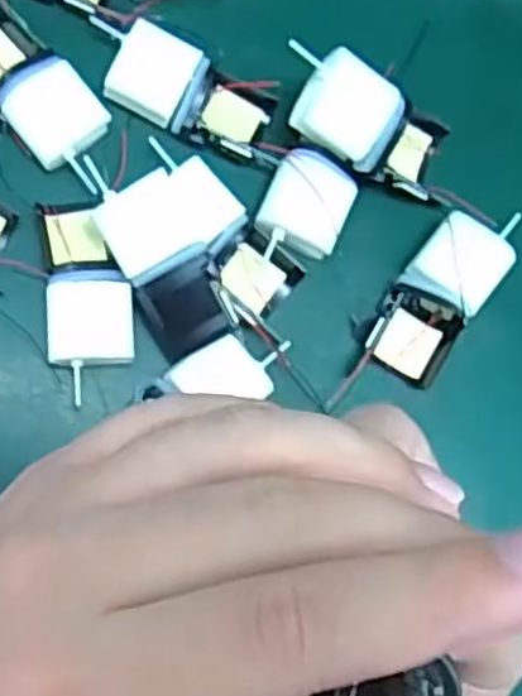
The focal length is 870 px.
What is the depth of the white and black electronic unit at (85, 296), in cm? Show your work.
Edges: (66, 206), (78, 411)
Physical span: about 9.0 cm
Span in pixels = sqrt((78 - 66)^2 + (411 - 206)^2) = 205 px
Depth = focal length * physical span / span in pixels = 870 * 9.0 / 205 = 38.2 cm
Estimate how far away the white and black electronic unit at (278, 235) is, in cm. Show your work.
Edges: (333, 160), (237, 319)
Physical span: about 8.3 cm
Span in pixels = sqrt((333 - 237)^2 + (319 - 160)^2) = 186 px
Depth = focal length * physical span / span in pixels = 870 * 8.3 / 186 = 38.8 cm
